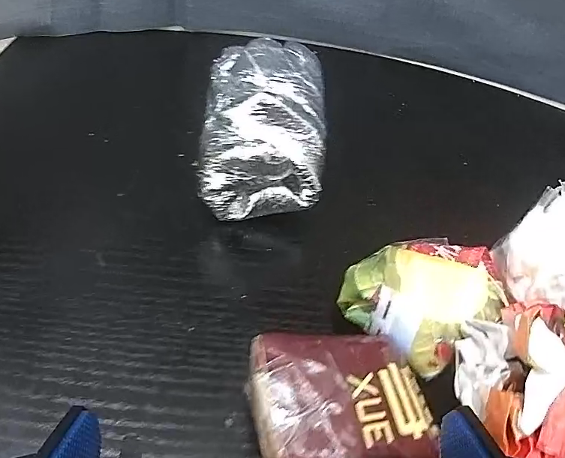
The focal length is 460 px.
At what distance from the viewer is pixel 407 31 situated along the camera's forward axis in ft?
1.032

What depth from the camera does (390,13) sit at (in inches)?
11.98

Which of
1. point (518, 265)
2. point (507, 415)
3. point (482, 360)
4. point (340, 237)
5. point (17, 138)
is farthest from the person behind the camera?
point (17, 138)

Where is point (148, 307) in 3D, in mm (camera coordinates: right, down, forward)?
(-49, 28, 163)

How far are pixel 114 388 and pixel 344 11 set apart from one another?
0.285 meters

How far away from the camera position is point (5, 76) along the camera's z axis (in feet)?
0.874

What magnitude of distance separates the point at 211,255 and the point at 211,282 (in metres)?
0.013

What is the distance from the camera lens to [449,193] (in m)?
0.234

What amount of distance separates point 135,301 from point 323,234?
8.4 cm

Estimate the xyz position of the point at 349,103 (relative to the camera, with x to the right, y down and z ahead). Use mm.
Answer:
(41, -78, 279)

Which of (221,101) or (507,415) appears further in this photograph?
(221,101)

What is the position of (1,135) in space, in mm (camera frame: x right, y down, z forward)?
(-155, -57, 223)

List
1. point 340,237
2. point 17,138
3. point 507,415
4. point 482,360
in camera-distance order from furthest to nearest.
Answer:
point 17,138 > point 340,237 > point 482,360 > point 507,415

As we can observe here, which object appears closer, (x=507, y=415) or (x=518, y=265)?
(x=507, y=415)

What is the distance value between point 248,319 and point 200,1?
244 millimetres

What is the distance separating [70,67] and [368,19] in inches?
8.24

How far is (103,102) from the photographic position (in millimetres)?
250

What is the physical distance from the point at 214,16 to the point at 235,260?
21.4cm

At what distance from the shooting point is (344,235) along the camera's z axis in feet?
0.659

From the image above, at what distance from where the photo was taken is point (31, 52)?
0.292 metres

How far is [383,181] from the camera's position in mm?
232

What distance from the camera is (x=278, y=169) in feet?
0.583

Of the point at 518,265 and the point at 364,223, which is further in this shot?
the point at 364,223
